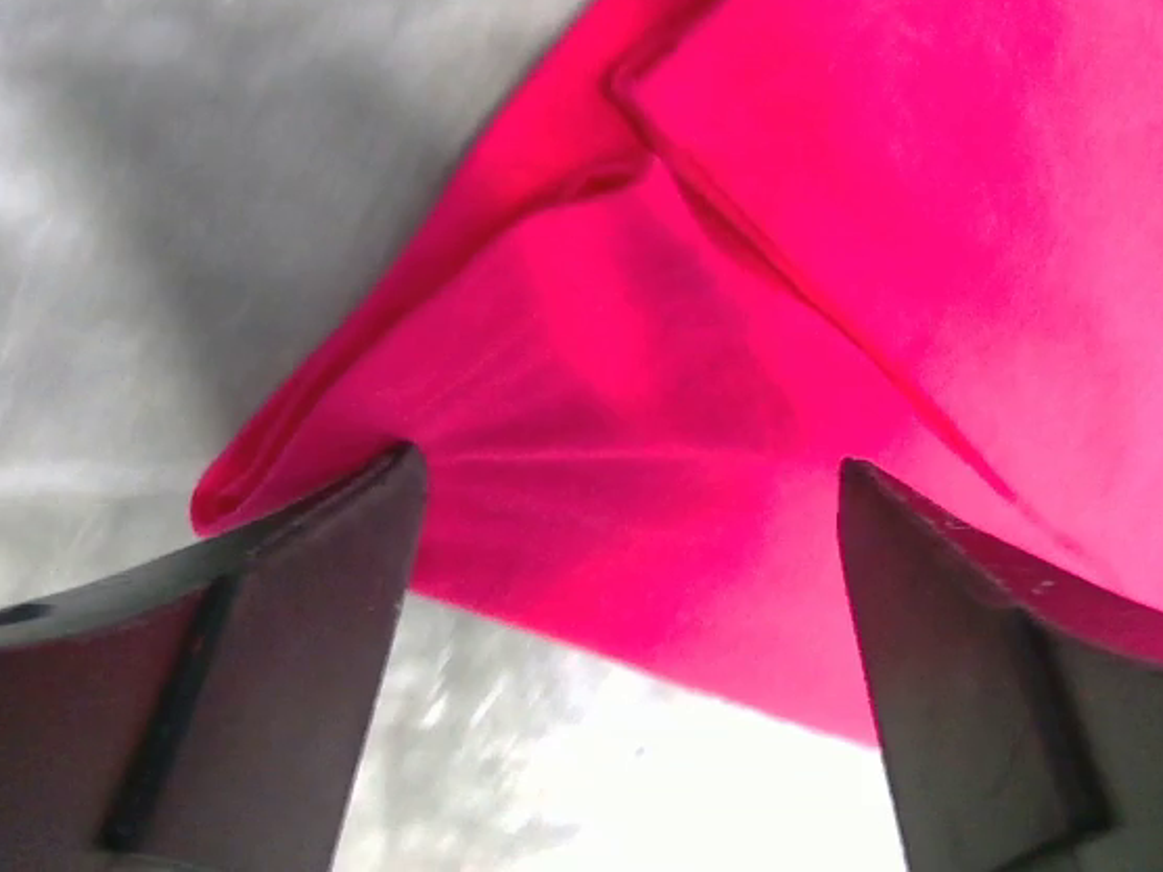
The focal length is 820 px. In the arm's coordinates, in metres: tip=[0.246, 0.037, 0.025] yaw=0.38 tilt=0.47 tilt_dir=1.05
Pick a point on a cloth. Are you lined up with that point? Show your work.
Cloth: at (923, 172)
Spot straight below the gripper: (607, 438)
Error right in the image ≈ 0.065 m
Error up in the image ≈ 0.043 m
Image right, in the arm's axes = (cos(yaw), sin(yaw)) = (cos(0.38), sin(0.38)) = (0.929, 0.371)
Image up, in the arm's axes = (-sin(yaw), cos(yaw)) = (-0.371, 0.929)
Move = error right × image right + error up × image up = 0.065 × (0.929, 0.371) + 0.043 × (-0.371, 0.929) = (0.044, 0.064) m
Goal = tip + move = (0.246, 0.037) + (0.044, 0.064) = (0.290, 0.101) m
Distance to move = √(0.044² + 0.064²) = 0.078 m
Lined up (within 0.02 m)? 0.078 ≥ 0.02, so no
